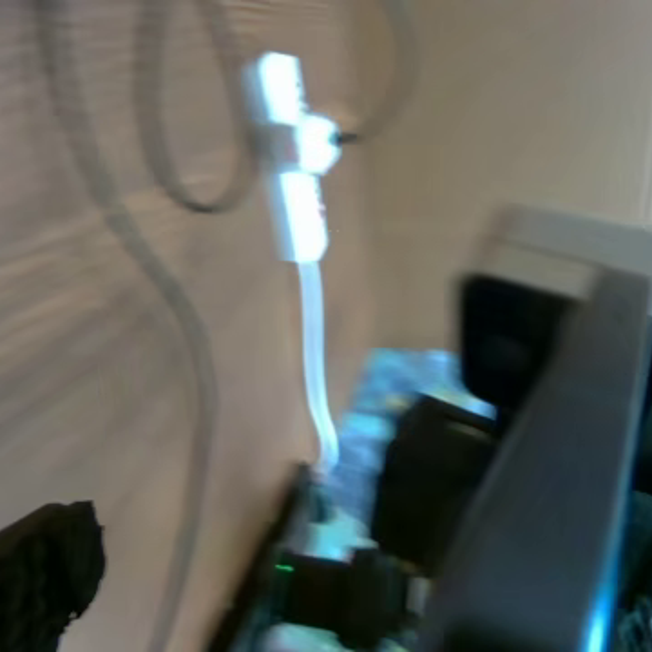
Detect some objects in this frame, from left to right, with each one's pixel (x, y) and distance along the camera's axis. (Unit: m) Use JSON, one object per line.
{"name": "white power strip", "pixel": [297, 145], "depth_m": 0.551}
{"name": "white power cable", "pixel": [312, 303], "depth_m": 0.704}

